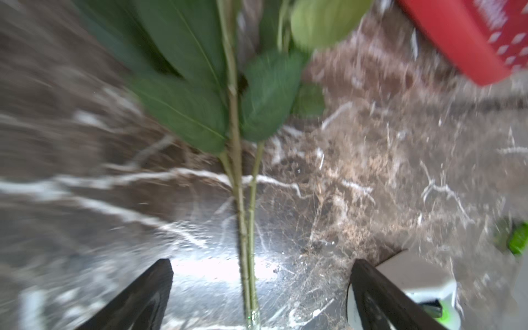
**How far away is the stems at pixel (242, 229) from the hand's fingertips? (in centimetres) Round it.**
About 5 centimetres

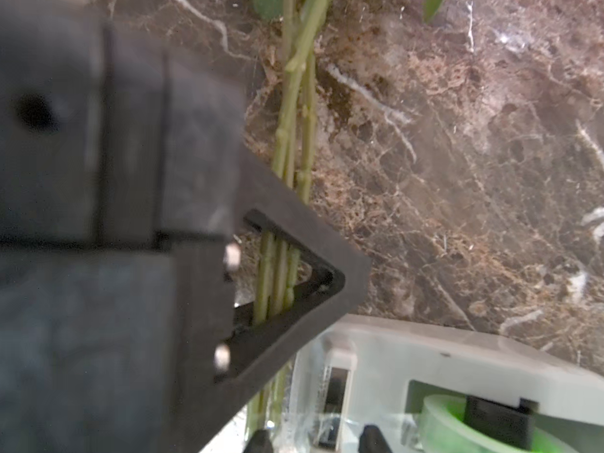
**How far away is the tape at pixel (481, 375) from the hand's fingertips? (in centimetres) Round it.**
About 6 centimetres

